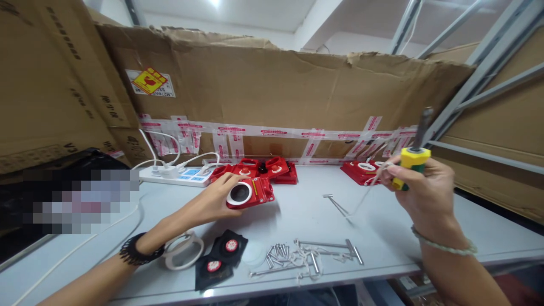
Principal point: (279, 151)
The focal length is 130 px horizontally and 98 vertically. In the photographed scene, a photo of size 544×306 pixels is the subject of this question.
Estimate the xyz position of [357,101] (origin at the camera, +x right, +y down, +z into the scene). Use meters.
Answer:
(0.233, -0.198, 0.400)

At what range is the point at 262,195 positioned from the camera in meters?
0.267

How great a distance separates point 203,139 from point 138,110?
193 mm

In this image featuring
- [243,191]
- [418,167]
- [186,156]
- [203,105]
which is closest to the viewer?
[418,167]

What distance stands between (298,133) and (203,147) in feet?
1.091

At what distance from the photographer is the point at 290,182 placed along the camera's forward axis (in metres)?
0.431

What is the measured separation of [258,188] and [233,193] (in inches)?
2.05

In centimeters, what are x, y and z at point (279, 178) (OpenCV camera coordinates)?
(-0.1, 11.2, 43.8)

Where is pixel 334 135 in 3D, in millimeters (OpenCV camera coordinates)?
(190, -75, 464)

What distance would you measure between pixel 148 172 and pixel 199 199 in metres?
0.334

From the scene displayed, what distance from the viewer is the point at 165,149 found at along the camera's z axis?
18.17 inches

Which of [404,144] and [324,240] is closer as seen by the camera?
[324,240]

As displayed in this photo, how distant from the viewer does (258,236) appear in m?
0.266

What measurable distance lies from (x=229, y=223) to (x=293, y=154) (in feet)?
1.117

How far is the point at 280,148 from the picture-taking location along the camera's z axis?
1.612 ft

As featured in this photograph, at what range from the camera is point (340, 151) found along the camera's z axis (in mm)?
531

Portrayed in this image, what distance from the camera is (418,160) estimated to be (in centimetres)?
14.1

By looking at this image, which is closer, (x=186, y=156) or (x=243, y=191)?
(x=243, y=191)

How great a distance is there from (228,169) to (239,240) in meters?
0.242

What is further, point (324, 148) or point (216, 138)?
point (324, 148)

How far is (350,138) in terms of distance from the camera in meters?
0.478

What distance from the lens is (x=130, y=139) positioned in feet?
1.398

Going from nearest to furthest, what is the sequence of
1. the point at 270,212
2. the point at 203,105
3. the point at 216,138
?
the point at 270,212 → the point at 203,105 → the point at 216,138
